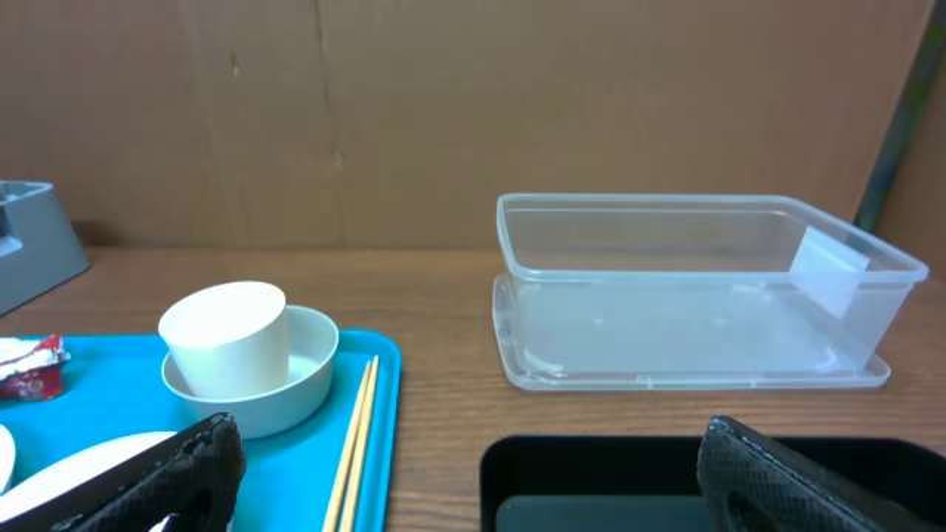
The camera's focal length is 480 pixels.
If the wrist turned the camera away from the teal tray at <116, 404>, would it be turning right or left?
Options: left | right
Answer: right
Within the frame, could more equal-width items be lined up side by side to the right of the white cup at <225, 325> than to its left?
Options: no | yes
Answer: yes
